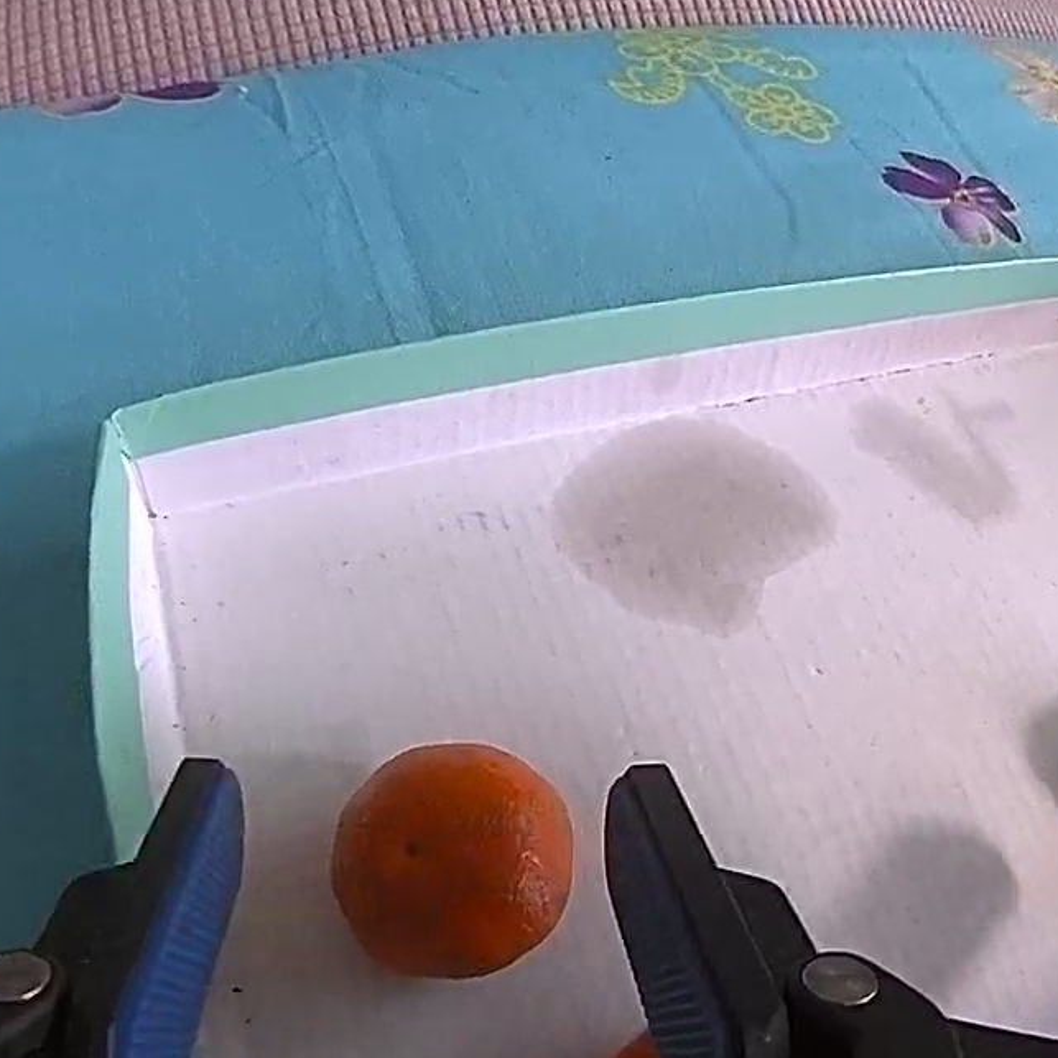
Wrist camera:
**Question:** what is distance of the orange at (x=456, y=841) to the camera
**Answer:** It's roughly 13.5 cm from the lens.

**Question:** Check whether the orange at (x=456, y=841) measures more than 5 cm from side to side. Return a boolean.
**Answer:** False

